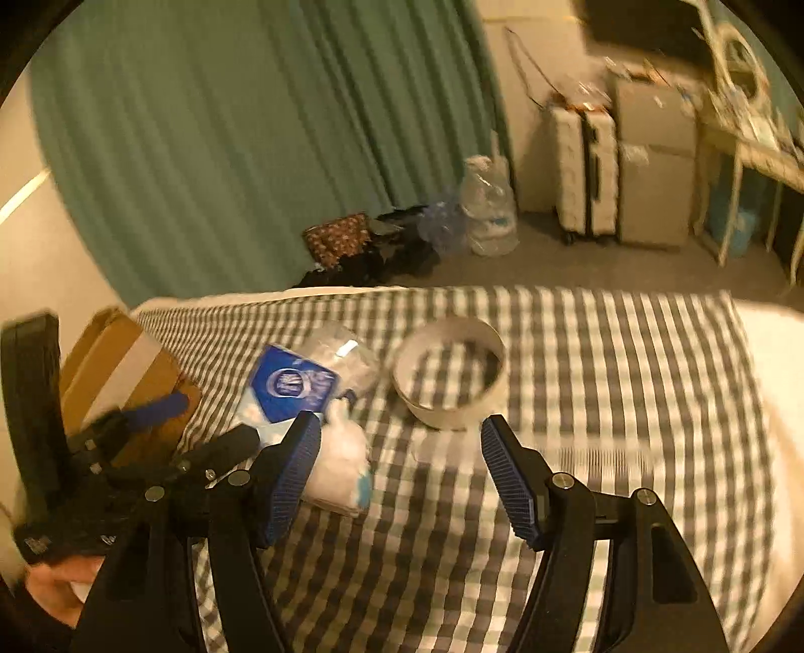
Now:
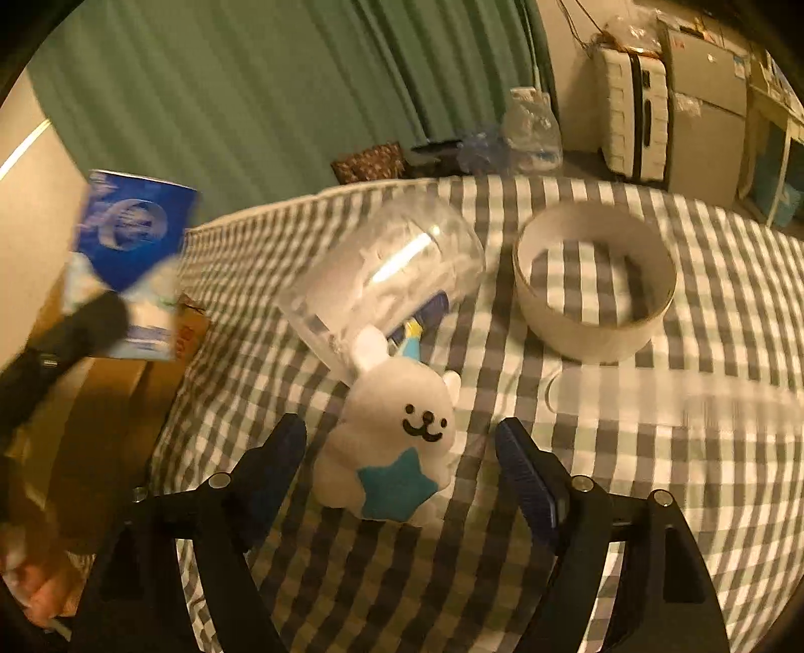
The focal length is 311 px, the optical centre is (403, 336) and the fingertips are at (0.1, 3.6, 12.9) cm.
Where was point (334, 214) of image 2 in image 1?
[280, 316]
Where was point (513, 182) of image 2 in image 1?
[412, 297]
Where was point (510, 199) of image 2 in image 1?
[410, 311]
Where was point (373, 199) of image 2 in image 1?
[305, 309]
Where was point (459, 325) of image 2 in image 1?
[365, 406]
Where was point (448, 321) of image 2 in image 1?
[358, 404]
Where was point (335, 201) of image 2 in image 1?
[281, 305]
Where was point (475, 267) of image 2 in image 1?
[372, 371]
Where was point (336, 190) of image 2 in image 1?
[283, 295]
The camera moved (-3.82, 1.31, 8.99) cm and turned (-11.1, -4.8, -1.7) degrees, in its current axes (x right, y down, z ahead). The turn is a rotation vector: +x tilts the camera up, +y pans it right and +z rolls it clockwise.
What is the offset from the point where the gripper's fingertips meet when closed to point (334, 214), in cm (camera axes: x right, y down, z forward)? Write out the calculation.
Match in image 1: (280, 316)
Lens distortion: too large to triangulate
Depth by eye ≈ 24.8 cm
Right of the camera ≈ -5.9 cm
Down from the camera ≈ -10.5 cm
Offset = (right, down, depth) - fingertips = (-5.9, -10.5, 24.8) - (0.1, 3.6, 12.9) = (-6.0, -14.1, 11.9) cm
If I closed now, would that point be between the fingertips? no
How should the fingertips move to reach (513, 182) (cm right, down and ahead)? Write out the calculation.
Match in image 1: (412, 297)
Lens distortion: too large to triangulate
Depth by eye ≈ 19.0 cm
Right of the camera ≈ 7.8 cm
Down from the camera ≈ -10.9 cm
Offset = (right, down, depth) - fingertips = (7.8, -10.9, 19.0) - (0.1, 3.6, 12.9) = (7.7, -14.5, 6.1) cm
If I closed now, would that point be between the fingertips? no
